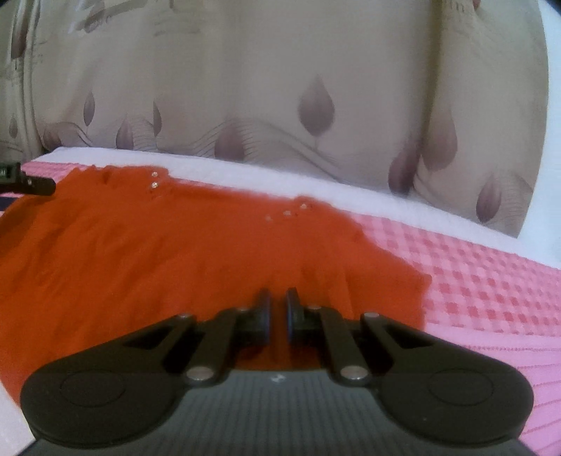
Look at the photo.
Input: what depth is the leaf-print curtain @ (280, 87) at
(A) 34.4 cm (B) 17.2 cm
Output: A
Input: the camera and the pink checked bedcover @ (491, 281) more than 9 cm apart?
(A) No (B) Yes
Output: B
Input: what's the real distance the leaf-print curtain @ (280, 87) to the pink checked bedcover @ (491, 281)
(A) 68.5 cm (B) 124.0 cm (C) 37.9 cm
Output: C
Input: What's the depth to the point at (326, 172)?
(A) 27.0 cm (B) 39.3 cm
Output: B
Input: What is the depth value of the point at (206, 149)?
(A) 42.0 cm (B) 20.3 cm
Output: A
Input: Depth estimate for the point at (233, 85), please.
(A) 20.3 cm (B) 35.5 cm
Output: B
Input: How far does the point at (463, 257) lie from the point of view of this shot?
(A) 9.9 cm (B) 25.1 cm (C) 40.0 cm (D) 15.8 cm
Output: B
